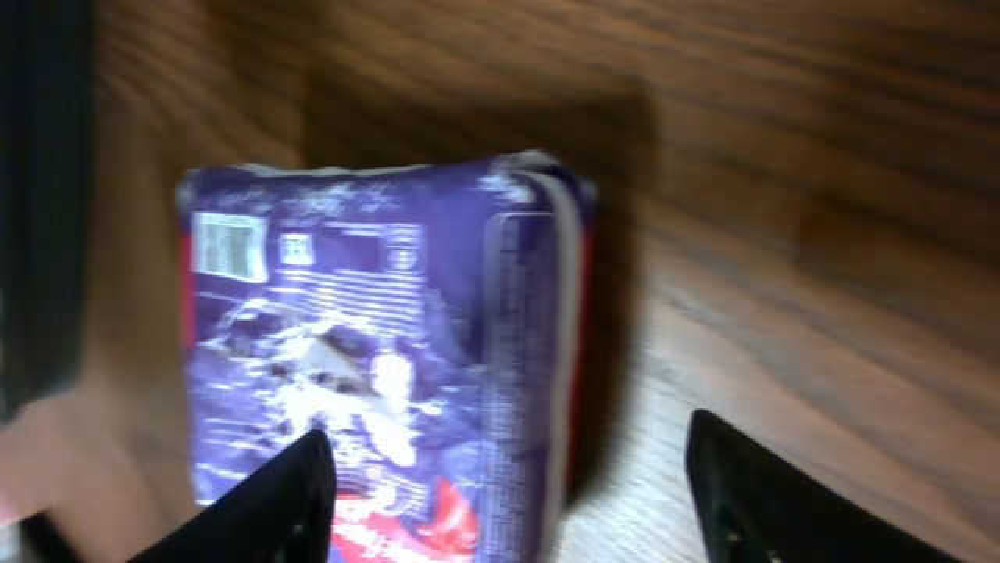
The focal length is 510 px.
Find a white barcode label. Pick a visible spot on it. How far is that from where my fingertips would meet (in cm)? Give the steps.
Where the fingertips would meet: at (494, 465), depth ≈ 9.5 cm
White barcode label: at (230, 235), depth ≈ 14.3 cm
Forward = object depth - fingertip depth = 14.3 - 9.5 = 4.8 cm
Right of the fingertips ≈ -7.5 cm
Down from the fingertips ≈ -4.7 cm
Total distance = sqrt(forward^2 + right^2 + down^2) = sqrt(4.8^2 + (-7.5)^2 + (-4.7)^2) = 10.1 cm
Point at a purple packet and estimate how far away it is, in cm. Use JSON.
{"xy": [383, 283], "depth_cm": 12.1}
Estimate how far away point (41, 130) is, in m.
0.269
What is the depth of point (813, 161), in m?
0.119
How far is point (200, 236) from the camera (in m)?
0.149
